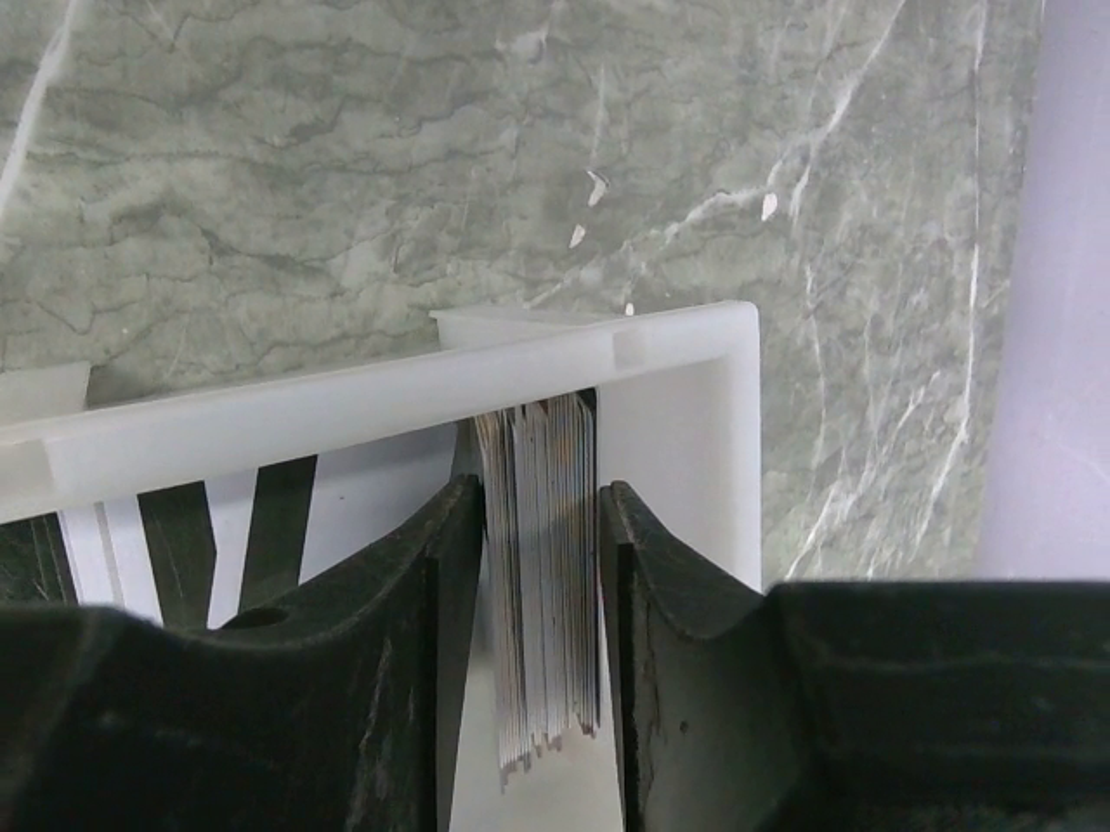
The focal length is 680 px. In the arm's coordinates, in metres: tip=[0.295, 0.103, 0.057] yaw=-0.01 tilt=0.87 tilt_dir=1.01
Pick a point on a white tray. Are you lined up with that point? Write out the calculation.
White tray: at (347, 408)
Spot straight below the gripper: (553, 488)
Gap right in the picture ≈ -0.050 m
Gap up in the picture ≈ 0.025 m
Picture right, in the arm's axes = (cos(yaw), sin(yaw)) = (cos(-0.01), sin(-0.01)) = (1.000, -0.010)
Picture up, in the arm's axes = (-sin(yaw), cos(yaw)) = (0.010, 1.000)
Move = gap right × picture right + gap up × picture up = -0.050 × (1.000, -0.010) + 0.025 × (0.010, 1.000) = (-0.050, 0.026) m
Target = tip + move = (0.295, 0.103) + (-0.050, 0.026) = (0.245, 0.129) m
Distance to move = √((-0.050)² + 0.026²) = 0.056 m
Lined up (within 0.02 m)? 0.056 ≥ 0.02, so no
